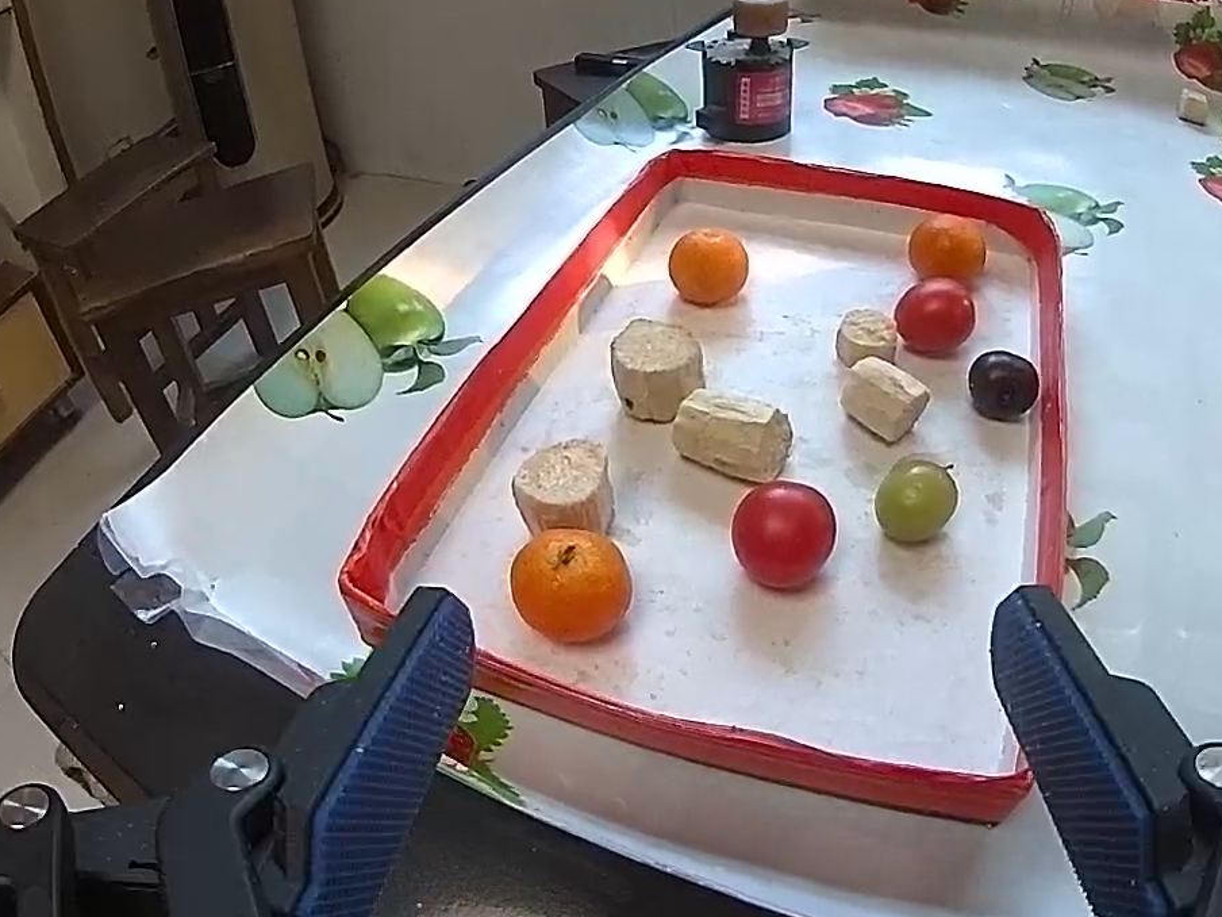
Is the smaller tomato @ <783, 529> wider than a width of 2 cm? yes
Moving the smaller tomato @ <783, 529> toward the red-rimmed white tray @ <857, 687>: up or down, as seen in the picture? down
